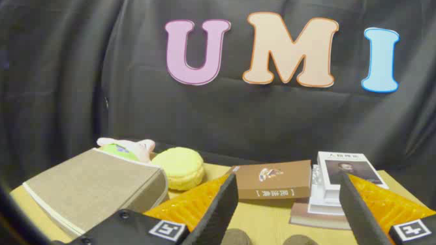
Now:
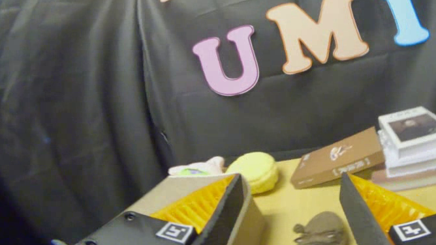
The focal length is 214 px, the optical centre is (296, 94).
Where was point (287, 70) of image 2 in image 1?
[246, 77]
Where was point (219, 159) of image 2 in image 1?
[150, 143]
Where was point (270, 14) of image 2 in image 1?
[252, 17]
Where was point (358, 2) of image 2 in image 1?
[342, 34]
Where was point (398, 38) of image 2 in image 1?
[365, 82]
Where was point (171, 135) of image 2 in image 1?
[113, 103]
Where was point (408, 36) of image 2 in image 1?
[376, 83]
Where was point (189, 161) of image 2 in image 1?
[121, 136]
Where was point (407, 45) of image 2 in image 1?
[372, 91]
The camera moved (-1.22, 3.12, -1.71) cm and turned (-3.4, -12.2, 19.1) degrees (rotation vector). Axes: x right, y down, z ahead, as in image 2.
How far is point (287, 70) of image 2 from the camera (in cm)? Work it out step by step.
In image 1: (246, 77)
Lens distortion: too large to triangulate
Depth ≈ 86.6 cm
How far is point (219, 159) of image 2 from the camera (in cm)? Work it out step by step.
In image 1: (150, 143)
Lens distortion: too large to triangulate
Depth ≈ 72.0 cm
